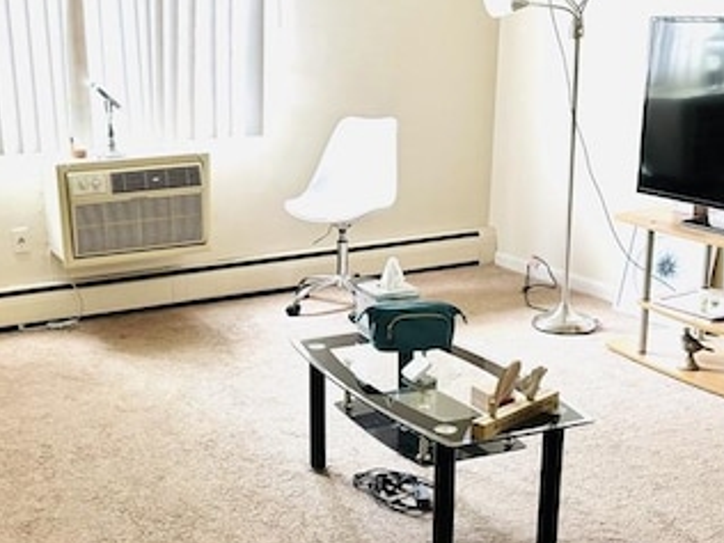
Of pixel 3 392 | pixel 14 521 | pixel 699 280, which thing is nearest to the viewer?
pixel 14 521

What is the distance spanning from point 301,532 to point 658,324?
2442 millimetres

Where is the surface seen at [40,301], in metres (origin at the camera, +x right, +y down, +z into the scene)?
(-1.51, 0.14, 4.56)

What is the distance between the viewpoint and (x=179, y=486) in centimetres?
300

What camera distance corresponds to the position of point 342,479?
309 cm

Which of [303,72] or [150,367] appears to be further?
[303,72]

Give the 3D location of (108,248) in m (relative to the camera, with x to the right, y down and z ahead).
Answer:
(-1.15, -0.11, 4.46)

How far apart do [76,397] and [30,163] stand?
1339 millimetres

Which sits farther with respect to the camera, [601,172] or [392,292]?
[601,172]

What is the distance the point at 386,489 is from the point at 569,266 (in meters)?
2.13

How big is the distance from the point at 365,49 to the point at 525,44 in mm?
839

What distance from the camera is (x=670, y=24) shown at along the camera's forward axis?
4.12 metres

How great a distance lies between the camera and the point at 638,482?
3.15 m

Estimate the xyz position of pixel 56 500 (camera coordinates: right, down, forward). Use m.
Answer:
(-0.92, 0.69, 2.89)

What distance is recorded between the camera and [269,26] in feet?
16.2

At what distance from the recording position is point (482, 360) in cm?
296

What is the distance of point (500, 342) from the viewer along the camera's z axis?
173 inches

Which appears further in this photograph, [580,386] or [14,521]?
[580,386]

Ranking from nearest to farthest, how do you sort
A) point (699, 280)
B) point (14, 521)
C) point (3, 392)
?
point (14, 521)
point (3, 392)
point (699, 280)

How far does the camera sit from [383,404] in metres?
2.63

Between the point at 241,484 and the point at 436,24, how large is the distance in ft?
10.3

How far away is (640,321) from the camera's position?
4435mm

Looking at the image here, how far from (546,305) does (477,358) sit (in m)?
2.10
